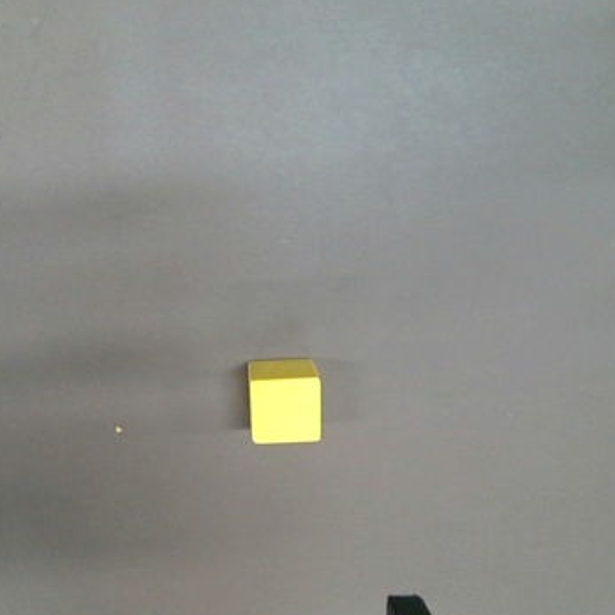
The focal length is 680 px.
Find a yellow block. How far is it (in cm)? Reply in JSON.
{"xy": [284, 386], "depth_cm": 48.4}
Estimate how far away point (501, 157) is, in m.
0.483
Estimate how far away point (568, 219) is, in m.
0.495
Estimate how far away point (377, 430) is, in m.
0.547
